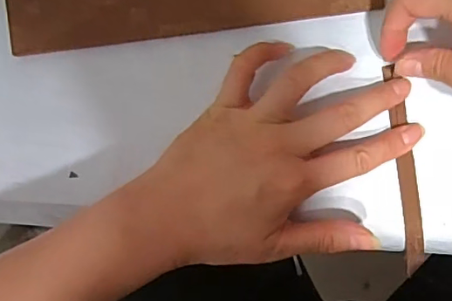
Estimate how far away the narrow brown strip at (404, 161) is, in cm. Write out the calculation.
Endpoints: (392, 65), (415, 271)
Real size ≈ 13.3 cm
Apparent size = sqrt((415 - 392)^2 + (271 - 65)^2) = 207 px
Focal length ≈ 520 px
Distance = focal length * real size / apparent size = 520 * 13.3 / 207 = 33.4 cm
